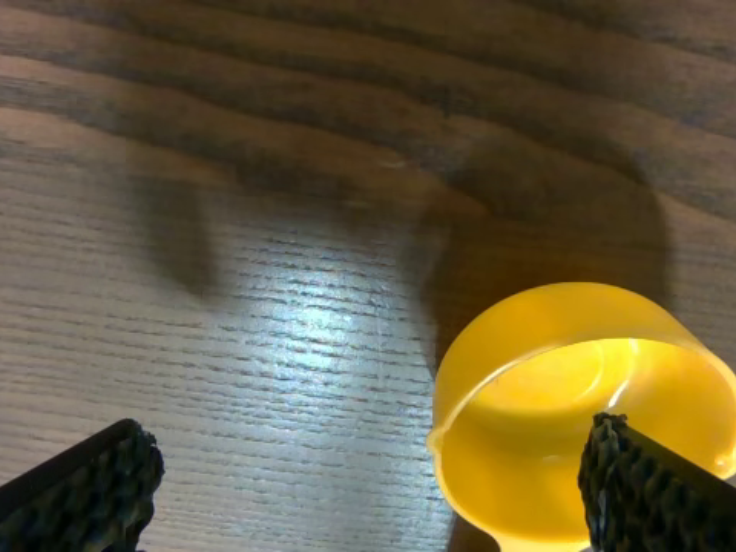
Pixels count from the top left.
<question>Estimate how far from the lens the spot at column 514, row 358 is.
(A) 0.094 metres (B) 0.046 metres (C) 0.192 metres</question>
<answer>(A) 0.094 metres</answer>
<question>What's the camera's distance to the spot at column 463, row 255?
(A) 0.334 metres (B) 0.121 metres (C) 0.202 metres</question>
<answer>(B) 0.121 metres</answer>
<question>Give me the depth of the spot at column 40, row 437.
(A) 0.140 metres (B) 0.251 metres</question>
<answer>(A) 0.140 metres</answer>
<question>Can you tell how far the spot at column 476, row 71 is from the camera?
(A) 0.152 metres (B) 0.107 metres</question>
<answer>(B) 0.107 metres</answer>
<question>am i right that the spot at column 621, row 448 is further from camera than the spot at column 354, row 167
(A) Yes (B) No</question>
<answer>(B) No</answer>
<question>Distance of the spot at column 514, row 358 relative to the spot at column 463, row 255?
(A) 0.022 metres (B) 0.035 metres (C) 0.014 metres</question>
<answer>(B) 0.035 metres</answer>
<question>Would you say the spot at column 499, row 244 lies more than 0.064 metres from where the camera is?
(A) No (B) Yes</question>
<answer>(B) Yes</answer>
<question>What is the distance between the spot at column 621, row 448 and the spot at column 40, row 437, measured point to point?
(A) 0.311 metres (B) 0.148 metres (C) 0.070 metres</question>
<answer>(B) 0.148 metres</answer>
